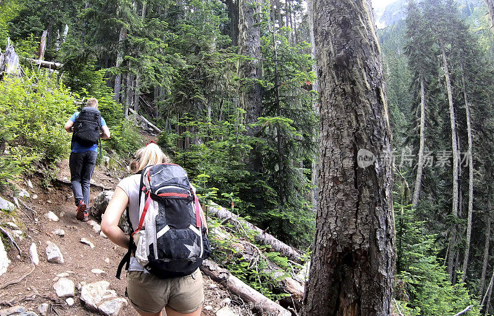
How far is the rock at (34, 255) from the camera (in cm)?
389.0
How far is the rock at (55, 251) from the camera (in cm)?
405.1
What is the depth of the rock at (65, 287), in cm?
346.1
